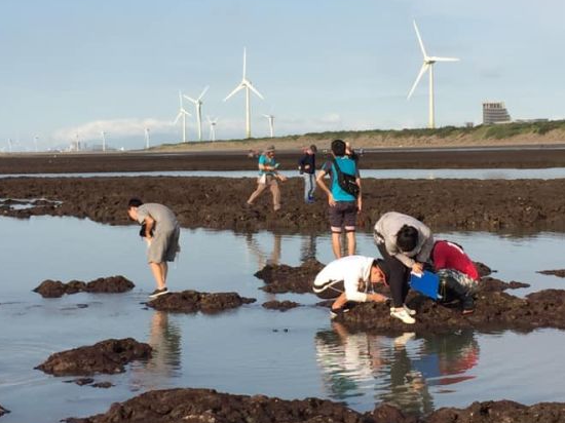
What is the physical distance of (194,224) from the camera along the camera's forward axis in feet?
85.7

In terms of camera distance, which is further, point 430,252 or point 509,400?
point 430,252

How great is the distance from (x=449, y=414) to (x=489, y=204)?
19483mm

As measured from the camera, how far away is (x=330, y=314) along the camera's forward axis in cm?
1315

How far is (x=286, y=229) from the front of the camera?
79.4 ft

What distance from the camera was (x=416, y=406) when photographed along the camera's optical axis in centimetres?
874

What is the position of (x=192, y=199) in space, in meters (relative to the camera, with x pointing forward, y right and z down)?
(33.24, -2.91, -0.38)

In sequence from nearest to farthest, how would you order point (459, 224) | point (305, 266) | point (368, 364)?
1. point (368, 364)
2. point (305, 266)
3. point (459, 224)

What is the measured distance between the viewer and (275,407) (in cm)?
841

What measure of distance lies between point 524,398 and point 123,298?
7.42m

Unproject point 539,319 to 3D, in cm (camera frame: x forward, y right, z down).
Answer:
(1230, 311, 131)

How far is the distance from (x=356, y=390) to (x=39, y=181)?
143ft

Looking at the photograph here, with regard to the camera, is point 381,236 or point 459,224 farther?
point 459,224

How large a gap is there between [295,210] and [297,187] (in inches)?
453

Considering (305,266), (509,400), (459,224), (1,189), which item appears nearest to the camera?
(509,400)

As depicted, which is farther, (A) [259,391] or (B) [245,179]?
(B) [245,179]

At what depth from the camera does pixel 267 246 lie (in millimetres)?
20680

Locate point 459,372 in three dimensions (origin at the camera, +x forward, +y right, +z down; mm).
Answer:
(9954, 1729, 1569)

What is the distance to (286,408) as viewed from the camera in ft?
27.6

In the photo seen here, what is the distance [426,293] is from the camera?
12643mm

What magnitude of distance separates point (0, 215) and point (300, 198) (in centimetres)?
916

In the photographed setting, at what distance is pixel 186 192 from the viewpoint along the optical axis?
36.7 metres

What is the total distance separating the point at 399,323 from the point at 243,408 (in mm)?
4376
